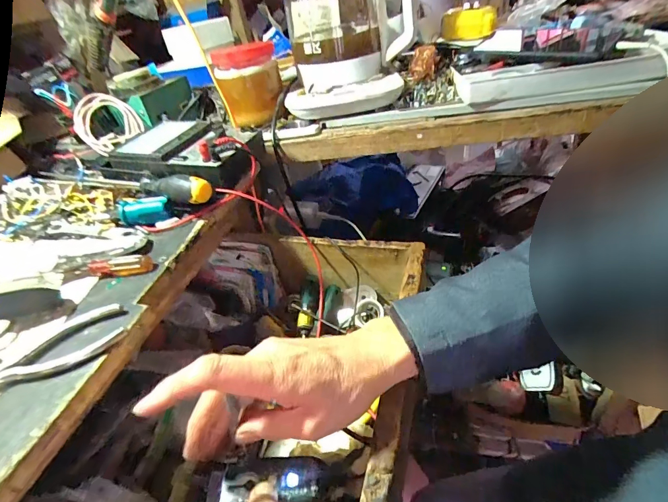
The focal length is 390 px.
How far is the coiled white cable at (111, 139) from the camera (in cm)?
58.0
